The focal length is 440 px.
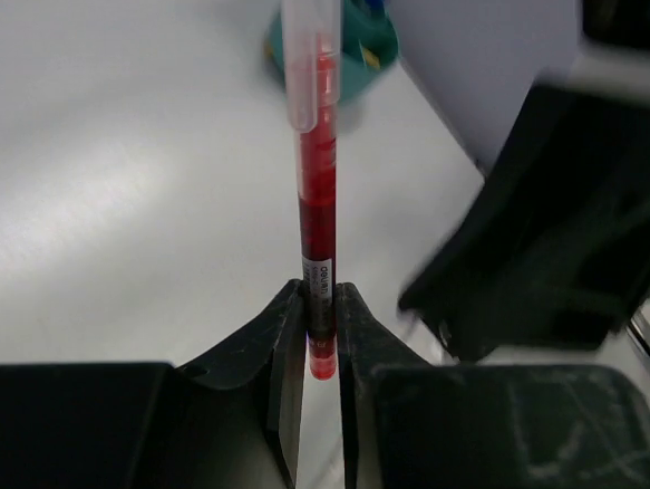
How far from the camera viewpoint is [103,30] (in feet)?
1.362

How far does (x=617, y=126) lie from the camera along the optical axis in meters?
0.156

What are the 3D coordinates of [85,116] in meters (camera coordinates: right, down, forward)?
(-0.207, -0.110, 0.379)

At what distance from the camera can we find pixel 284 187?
0.483 metres

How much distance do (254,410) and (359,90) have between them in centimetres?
54.0

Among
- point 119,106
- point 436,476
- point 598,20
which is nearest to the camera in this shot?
point 436,476

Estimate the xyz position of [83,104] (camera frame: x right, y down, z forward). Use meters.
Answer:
(-0.210, -0.121, 0.381)

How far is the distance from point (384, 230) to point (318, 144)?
45.8 cm

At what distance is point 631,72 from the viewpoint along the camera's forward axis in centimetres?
16.8

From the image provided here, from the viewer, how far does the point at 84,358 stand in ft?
1.058

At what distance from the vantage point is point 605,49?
178 mm

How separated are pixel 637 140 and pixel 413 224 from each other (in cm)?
44.2

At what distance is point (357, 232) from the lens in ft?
1.725

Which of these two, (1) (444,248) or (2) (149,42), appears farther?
(2) (149,42)

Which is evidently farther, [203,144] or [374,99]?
[374,99]

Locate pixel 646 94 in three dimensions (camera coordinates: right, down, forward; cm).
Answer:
(12.0, -5.6, 15.7)

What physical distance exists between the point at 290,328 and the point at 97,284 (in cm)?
29.4

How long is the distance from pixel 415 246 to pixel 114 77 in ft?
1.288

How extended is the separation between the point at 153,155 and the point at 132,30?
5.41 inches

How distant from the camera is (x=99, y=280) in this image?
0.345 metres

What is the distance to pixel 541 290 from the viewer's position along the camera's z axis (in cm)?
14.5

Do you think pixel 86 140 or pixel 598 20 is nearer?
pixel 598 20

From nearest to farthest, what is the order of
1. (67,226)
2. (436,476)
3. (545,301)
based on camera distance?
1. (436,476)
2. (545,301)
3. (67,226)
